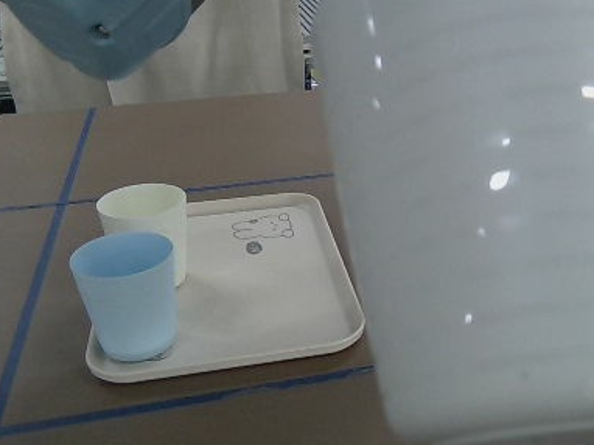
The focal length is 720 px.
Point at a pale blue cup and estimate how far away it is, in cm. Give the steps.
Location: (114, 296)
Edges: (119, 233), (131, 362)
Apparent span = √((131 − 119)² + (362 − 233)²) = 130 px
Real span ≈ 10.3 cm
Depth = focal length × real span / apparent span = 720 × 10.3 / 130 = 57.0 cm
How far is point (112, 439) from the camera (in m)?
0.495
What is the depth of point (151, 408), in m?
0.524
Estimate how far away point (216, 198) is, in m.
0.855
